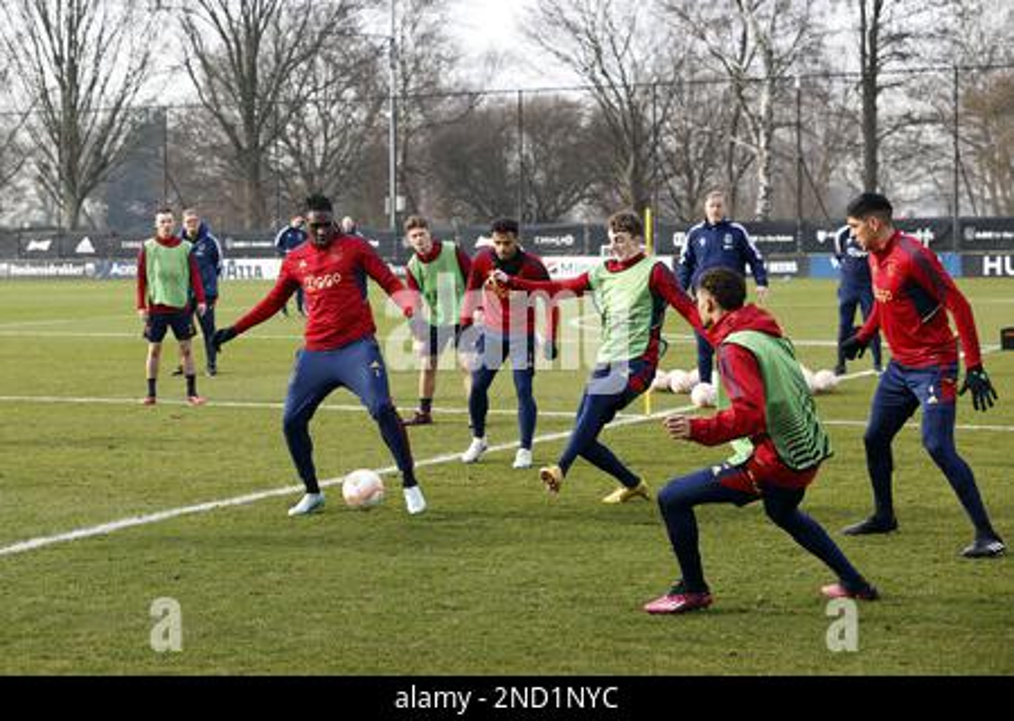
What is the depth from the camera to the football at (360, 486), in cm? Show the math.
Edges: (341, 488), (384, 488)
Actual span across the view ≈ 27.7 cm
Apparent span = 384 - 341 = 43 px
Focal length ≈ 1620 px
Depth = focal length * actual span / apparent span = 1620 * 27.7 / 43 = 1043.6 cm
